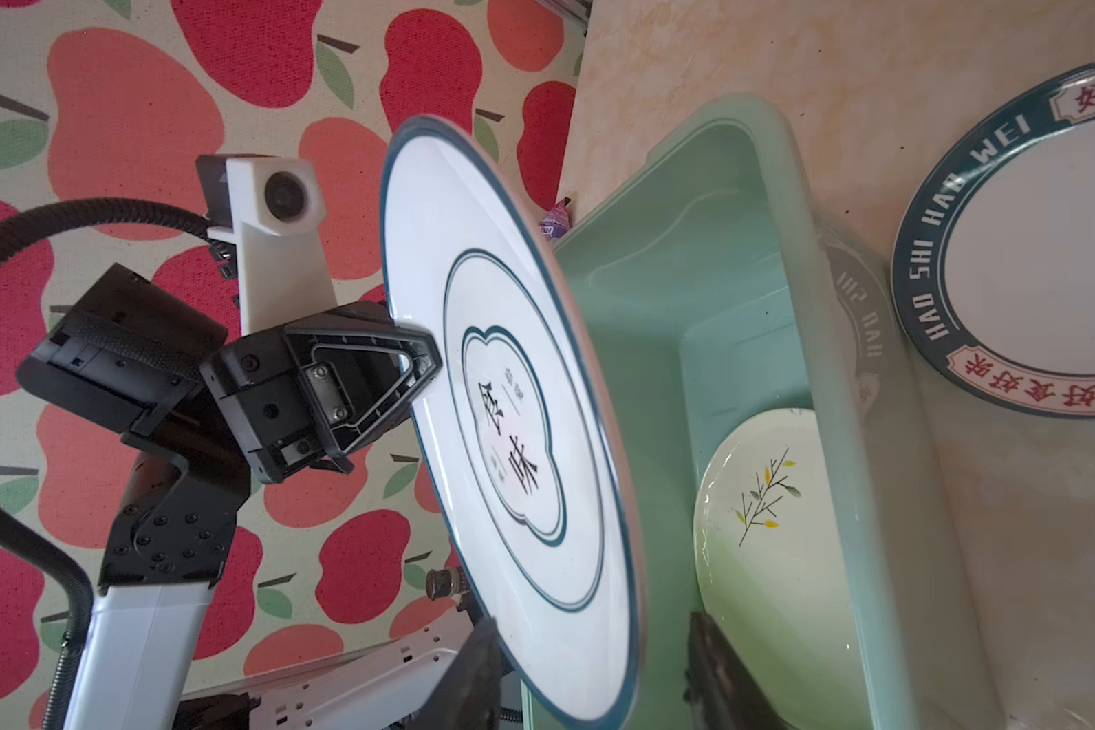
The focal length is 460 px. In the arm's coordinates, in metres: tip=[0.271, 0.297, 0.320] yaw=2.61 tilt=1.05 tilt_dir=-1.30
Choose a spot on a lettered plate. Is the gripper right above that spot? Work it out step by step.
Lettered plate: at (1082, 246)
Going straight down, the gripper lands at: (852, 571)
Gap right in the image ≈ 0.063 m
Gap up in the image ≈ 0.152 m
Image right, in the arm's axes = (cos(yaw), sin(yaw)) = (cos(2.61), sin(2.61)) = (-0.862, 0.507)
Image up, in the arm's axes = (-sin(yaw), cos(yaw)) = (-0.507, -0.862)
Move = gap right × image right + gap up × image up = 0.063 × (-0.862, 0.507) + 0.152 × (-0.507, -0.862) = (-0.131, -0.099) m
Goal = tip + move = (0.271, 0.297) + (-0.131, -0.099) = (0.140, 0.198) m
Distance to move = √((-0.131)² + (-0.099)²) = 0.164 m
Lined up (within 0.02 m)? 0.164 ≥ 0.02, so no
